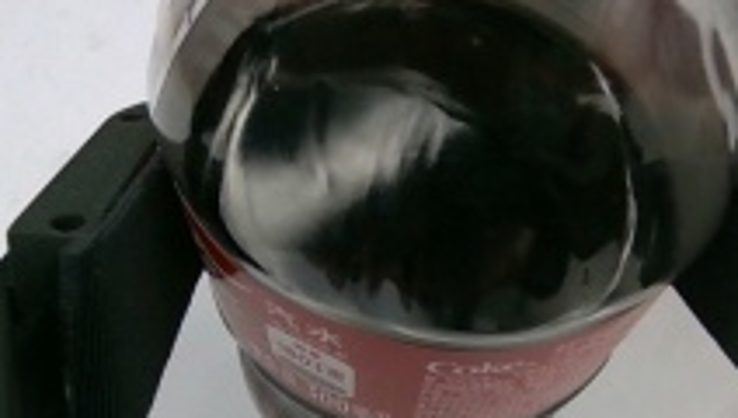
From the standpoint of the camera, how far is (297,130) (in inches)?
2.59

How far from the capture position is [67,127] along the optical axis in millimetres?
251

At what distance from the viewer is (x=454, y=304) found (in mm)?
65

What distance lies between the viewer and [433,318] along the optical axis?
66mm

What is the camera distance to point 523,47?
61 mm

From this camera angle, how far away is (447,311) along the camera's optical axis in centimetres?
6.6

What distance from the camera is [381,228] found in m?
0.064

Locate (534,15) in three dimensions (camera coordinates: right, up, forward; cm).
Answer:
(1.3, 1.6, 6.0)

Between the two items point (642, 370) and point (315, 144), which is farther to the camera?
point (642, 370)

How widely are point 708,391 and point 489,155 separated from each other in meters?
0.192

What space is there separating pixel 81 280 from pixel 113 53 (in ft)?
0.711

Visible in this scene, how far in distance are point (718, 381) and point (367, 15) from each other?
0.665 ft

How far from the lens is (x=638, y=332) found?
230 millimetres

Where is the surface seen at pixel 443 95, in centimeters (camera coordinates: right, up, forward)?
(0.6, 0.9, 6.2)

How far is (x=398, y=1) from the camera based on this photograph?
2.43 inches

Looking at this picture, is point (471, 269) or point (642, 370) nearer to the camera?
point (471, 269)

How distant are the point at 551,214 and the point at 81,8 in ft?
0.842

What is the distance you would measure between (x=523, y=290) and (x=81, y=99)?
226mm

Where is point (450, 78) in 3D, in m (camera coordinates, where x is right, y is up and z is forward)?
(0.007, 0.011, 0.062)
